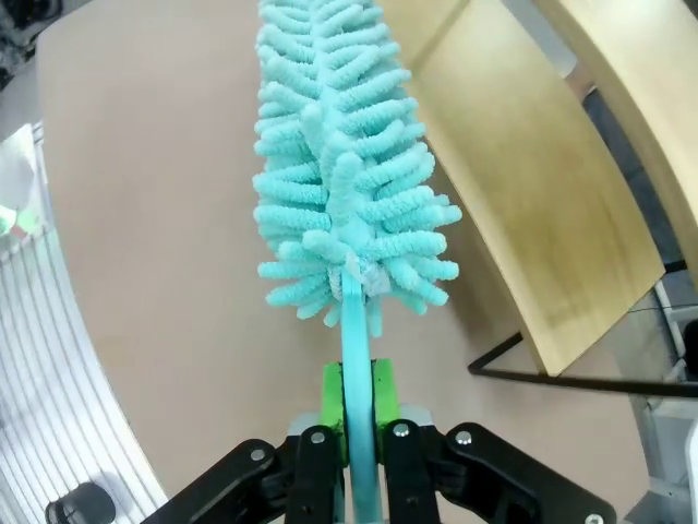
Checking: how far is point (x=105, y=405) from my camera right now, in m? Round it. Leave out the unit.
0.50
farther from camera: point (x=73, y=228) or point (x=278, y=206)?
point (x=73, y=228)
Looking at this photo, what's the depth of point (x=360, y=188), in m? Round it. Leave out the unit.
0.13
